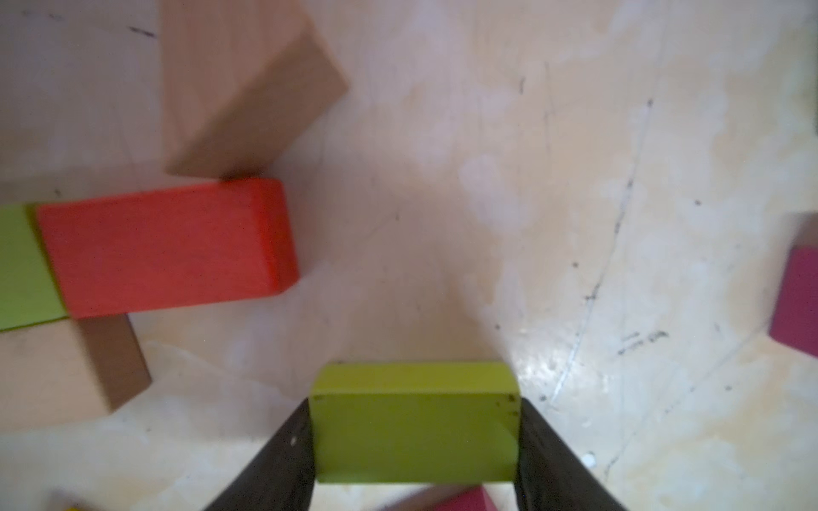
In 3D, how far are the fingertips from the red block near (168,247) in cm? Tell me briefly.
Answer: 8.5 centimeters.
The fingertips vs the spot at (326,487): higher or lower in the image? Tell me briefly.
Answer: In the image, the fingertips appear higher than the spot at (326,487).
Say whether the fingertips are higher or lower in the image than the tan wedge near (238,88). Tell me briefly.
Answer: The fingertips are lower in the image.
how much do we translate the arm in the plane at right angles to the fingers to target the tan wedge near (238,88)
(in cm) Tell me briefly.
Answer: Go 3.3 centimeters left and 8.9 centimeters up.
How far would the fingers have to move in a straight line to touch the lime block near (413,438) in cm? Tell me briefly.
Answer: Around 1.3 centimeters, I'd say.
